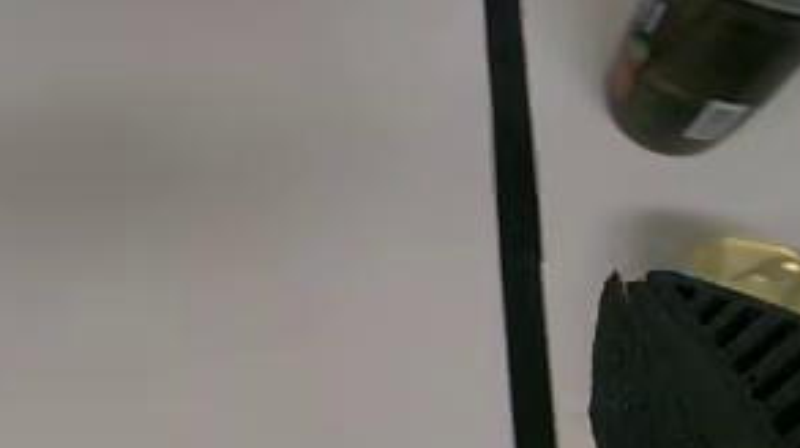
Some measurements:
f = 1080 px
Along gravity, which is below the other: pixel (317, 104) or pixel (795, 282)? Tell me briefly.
The one that's lower is pixel (317, 104).

